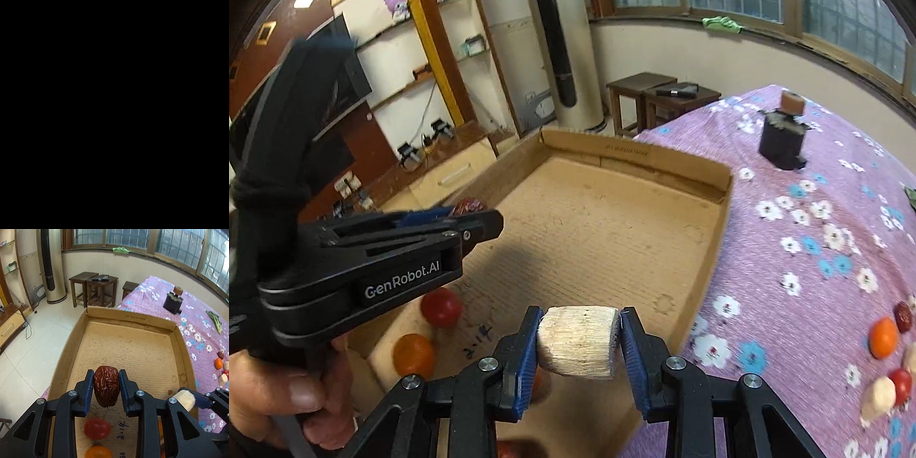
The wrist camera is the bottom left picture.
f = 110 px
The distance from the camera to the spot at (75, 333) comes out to 16.9 centimetres.
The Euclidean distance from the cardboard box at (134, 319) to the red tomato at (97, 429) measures 20.0 centimetres.
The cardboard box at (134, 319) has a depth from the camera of 21.7 centimetres.
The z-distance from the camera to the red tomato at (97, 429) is 9.0 centimetres.
